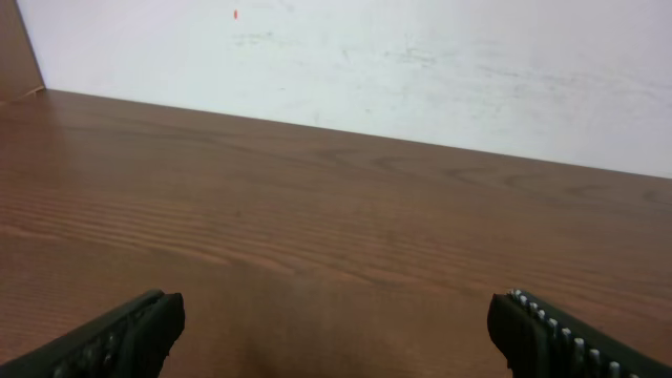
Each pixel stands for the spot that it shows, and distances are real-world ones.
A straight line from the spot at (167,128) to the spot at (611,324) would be 61.5 cm long.
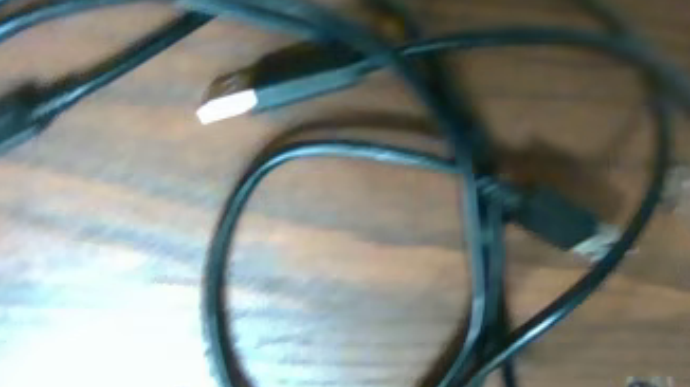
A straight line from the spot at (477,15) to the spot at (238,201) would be 8.1 cm long.
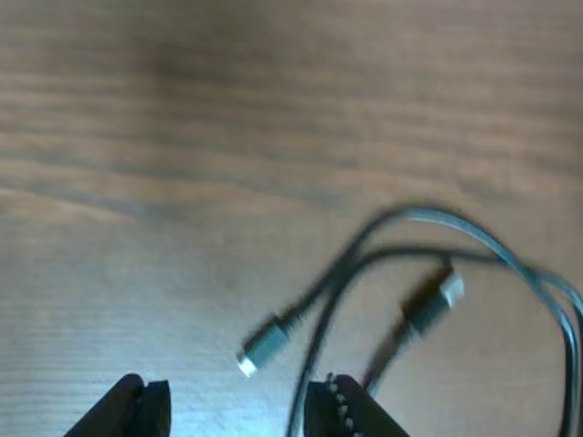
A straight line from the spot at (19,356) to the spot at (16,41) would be 14.7 cm long.
